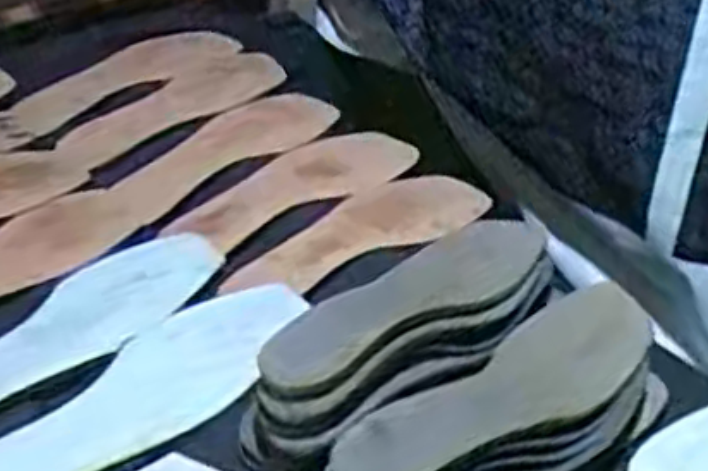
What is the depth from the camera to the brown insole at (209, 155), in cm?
88.1
